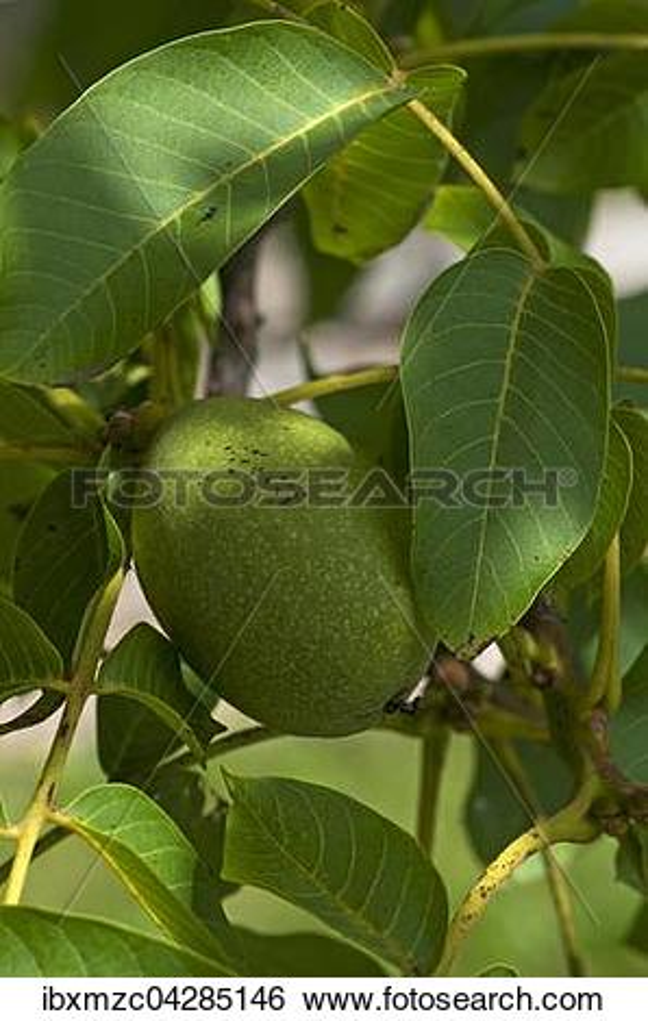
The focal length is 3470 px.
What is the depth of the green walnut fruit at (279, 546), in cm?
46.7
